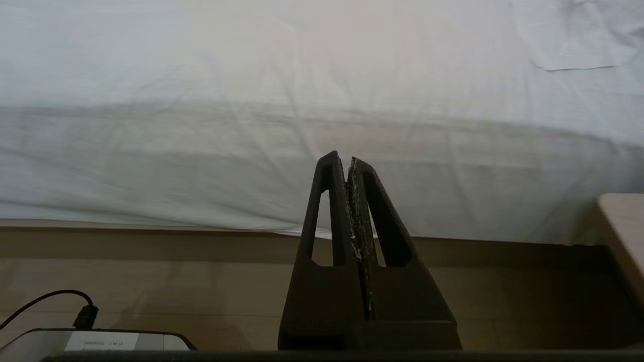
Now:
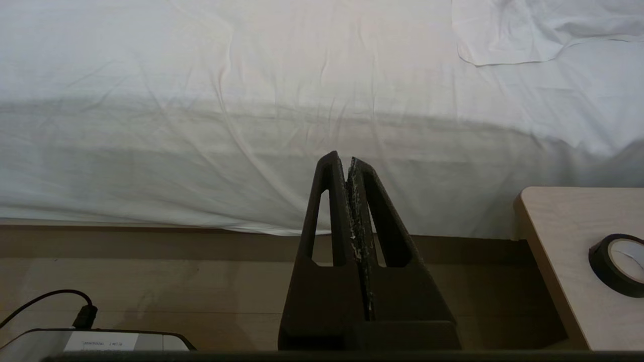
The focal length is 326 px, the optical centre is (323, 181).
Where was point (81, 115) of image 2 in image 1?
[150, 119]
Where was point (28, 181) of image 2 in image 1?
[89, 184]
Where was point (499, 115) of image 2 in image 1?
[575, 121]
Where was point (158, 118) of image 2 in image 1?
[228, 122]
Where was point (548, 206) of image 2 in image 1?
[626, 213]
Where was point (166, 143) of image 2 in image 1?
[233, 147]
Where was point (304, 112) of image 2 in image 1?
[378, 117]
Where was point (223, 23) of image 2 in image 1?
[287, 27]
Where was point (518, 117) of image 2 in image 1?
[594, 123]
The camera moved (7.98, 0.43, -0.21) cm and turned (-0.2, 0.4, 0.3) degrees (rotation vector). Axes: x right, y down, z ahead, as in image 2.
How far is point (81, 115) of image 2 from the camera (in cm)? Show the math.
Same point in image 1: (150, 119)
Lens distortion: small
With the camera's turn undone = (150, 119) rotated by (0.2, -0.4, -0.3) degrees = (147, 119)
Disparity in x = 147 − 81 = 66 px
Pixels from centre = 147 − 323 = -176 px
Depth = (focal length × move right − pixels from centre × move ahead) / disparity = (326 × 7.98 − (-176) × (-0.21)) / 66 = (2601.48 − 36.96) / 66 = 2564.52 / 66 = 38.9 cm
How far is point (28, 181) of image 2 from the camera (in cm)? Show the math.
Same point in image 1: (89, 184)
Lens distortion: small
With the camera's turn undone = (89, 184) rotated by (0.2, -0.4, -0.3) degrees = (86, 184)
Disparity in x = 86 − 28 = 58 px
Pixels from centre = 86 − 323 = -237 px
Depth = (focal length × move right − pixels from centre × move ahead) / disparity = (326 × 7.98 − (-237) × (-0.21)) / 58 = (2601.48 − 49.77) / 58 = 2551.71 / 58 = 44.0 cm
